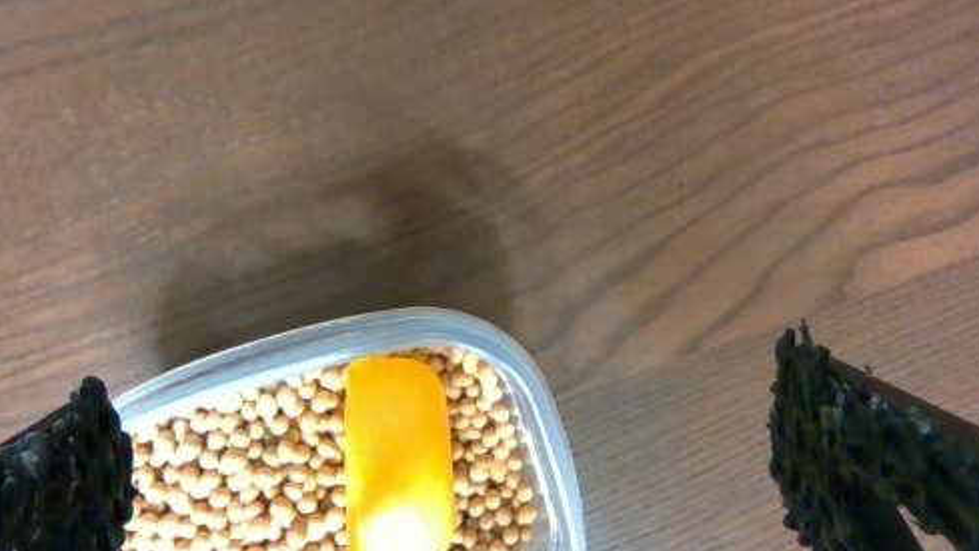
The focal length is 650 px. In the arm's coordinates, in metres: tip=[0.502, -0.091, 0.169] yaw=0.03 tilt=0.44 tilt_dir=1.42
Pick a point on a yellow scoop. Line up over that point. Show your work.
Yellow scoop: at (401, 501)
Going straight down, the gripper lands at: (395, 302)
Error right in the image ≈ 0.000 m
Error up in the image ≈ -0.050 m
Image right, in the arm's axes = (cos(yaw), sin(yaw)) = (cos(0.03), sin(0.03)) = (1.000, 0.030)
Image up, in the arm's axes = (-sin(yaw), cos(yaw)) = (-0.030, 1.000)
Move = error right × image right + error up × image up = 0.000 × (1.000, 0.030) + (-0.050) × (-0.030, 1.000) = (0.002, -0.050) m
New position = tip + move = (0.502, -0.091) + (0.002, -0.050) = (0.504, -0.141) m
Distance to move = √(0.002² + (-0.050)²) = 0.050 m
Already lined up (within 0.02 m)? 0.050 ≥ 0.02, so no
